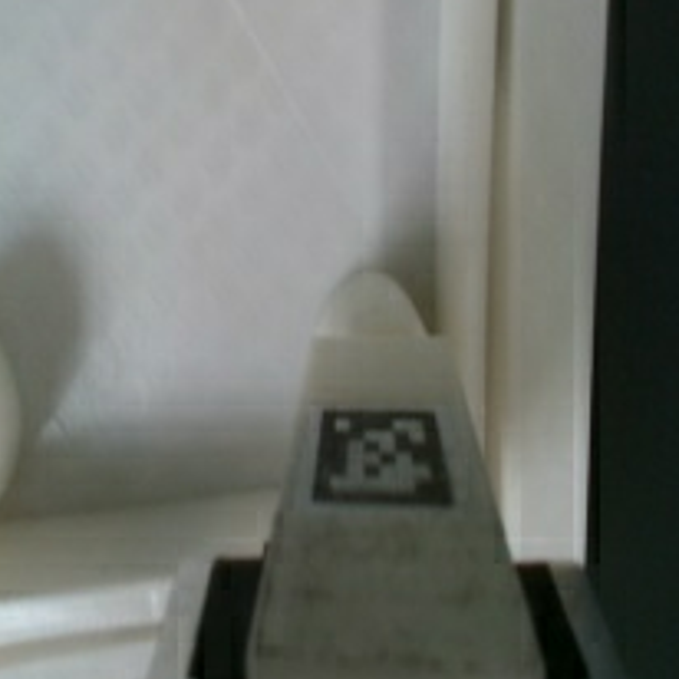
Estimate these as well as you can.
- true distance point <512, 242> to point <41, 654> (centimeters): 13
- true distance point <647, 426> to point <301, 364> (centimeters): 10
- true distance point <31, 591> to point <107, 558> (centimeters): 2
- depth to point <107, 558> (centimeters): 14
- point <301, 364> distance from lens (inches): 6
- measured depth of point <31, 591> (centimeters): 13
